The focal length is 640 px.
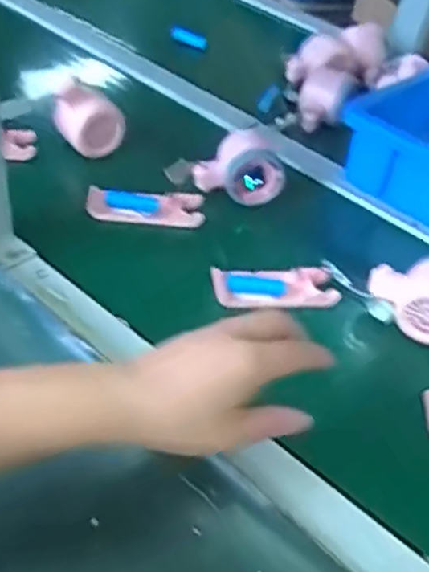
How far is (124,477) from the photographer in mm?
386

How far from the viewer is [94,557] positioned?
0.353 metres

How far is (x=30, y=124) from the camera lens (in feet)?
2.207

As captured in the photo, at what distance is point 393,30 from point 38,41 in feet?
1.606

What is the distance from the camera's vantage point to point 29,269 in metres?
0.524

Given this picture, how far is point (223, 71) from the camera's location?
130.3 centimetres

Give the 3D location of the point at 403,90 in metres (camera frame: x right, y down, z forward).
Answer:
(0.211, -0.215, 0.741)

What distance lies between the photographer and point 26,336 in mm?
464

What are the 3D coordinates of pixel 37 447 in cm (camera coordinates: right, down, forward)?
(-8.8, 8.1, 30.9)

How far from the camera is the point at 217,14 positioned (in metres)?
1.175

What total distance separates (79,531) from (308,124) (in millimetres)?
554

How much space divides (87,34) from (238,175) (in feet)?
1.524

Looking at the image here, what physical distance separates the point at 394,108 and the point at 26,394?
23.72 inches

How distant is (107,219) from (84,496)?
0.983 ft

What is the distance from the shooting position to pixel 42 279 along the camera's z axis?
52.0 cm

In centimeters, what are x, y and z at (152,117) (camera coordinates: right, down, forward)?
(-9.7, -25.8, 102.6)

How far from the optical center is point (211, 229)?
0.658m

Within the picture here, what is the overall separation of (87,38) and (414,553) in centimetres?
82.3
